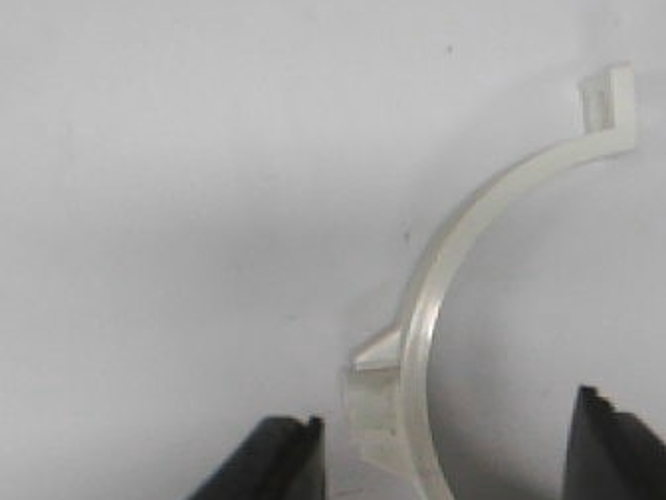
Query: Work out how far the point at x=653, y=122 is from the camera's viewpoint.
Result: Looks like 25.1 cm.
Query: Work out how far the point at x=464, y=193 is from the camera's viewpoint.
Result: Looks like 24.6 cm.
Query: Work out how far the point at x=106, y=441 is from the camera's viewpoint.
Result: Looks like 23.7 cm.
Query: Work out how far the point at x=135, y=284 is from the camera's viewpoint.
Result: Looks like 23.9 cm.
